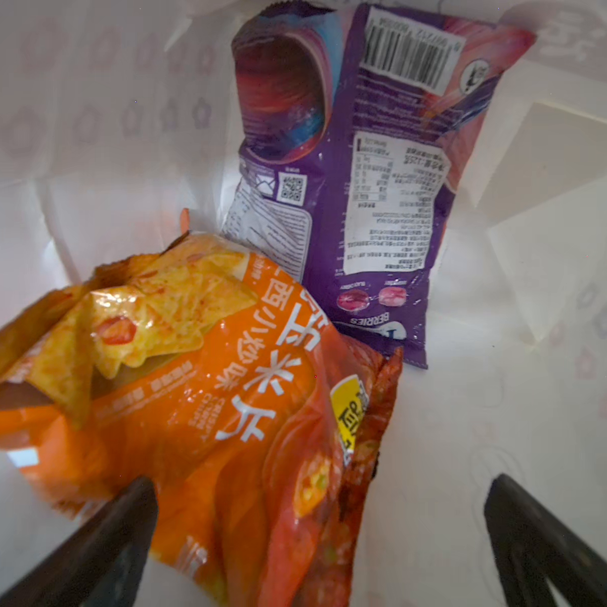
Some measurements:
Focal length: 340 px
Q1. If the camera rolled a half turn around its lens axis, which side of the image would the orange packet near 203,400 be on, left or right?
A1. right

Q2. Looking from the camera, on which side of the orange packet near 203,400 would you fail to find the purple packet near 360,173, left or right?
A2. left

